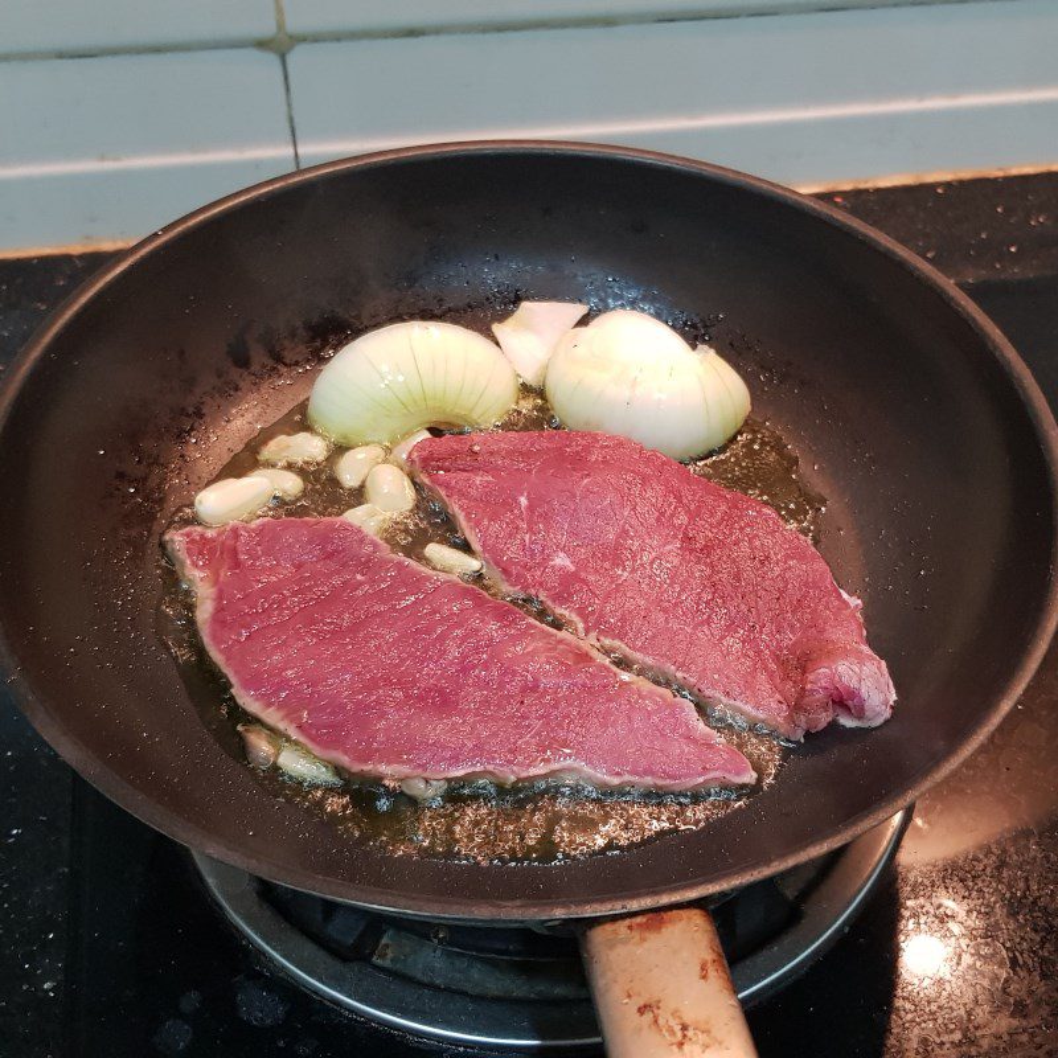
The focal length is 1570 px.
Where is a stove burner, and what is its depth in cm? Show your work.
Location: (528, 956)
Opposite edges: (279, 967), (851, 919)
Apparent size = √((851 - 279)² + (967 - 919)²) = 574 px
Real size ≈ 14.4 cm
Depth = focal length × real size / apparent size = 1570 × 14.4 / 574 = 39.4 cm
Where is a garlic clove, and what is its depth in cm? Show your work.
Location: (232, 500)
Opposite edges: (195, 511), (271, 487)
Apparent size = √((271 - 195)² + (511 - 487)²) = 80 px
Real size ≈ 2.4 cm
Depth = focal length × real size / apparent size = 1570 × 2.4 / 80 = 47.1 cm
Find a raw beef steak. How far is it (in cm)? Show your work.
Location: (425, 669)
Opposite edges: (167, 542), (750, 780)
Apparent size = √((750 - 167)² + (780 - 542)²) = 630 px
Real size ≈ 17.0 cm
Depth = focal length × real size / apparent size = 1570 × 17.0 / 630 = 42.4 cm
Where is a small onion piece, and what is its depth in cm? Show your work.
Location: (411, 384)
Opposite edges: (308, 402), (512, 368)
Apparent size = √((512 - 308)² + (402 - 368)²) = 207 px
Real size ≈ 6.3 cm
Depth = focal length × real size / apparent size = 1570 × 6.3 / 207 = 47.8 cm
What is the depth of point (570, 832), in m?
0.41
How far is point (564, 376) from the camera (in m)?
0.48
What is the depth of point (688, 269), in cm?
51.4
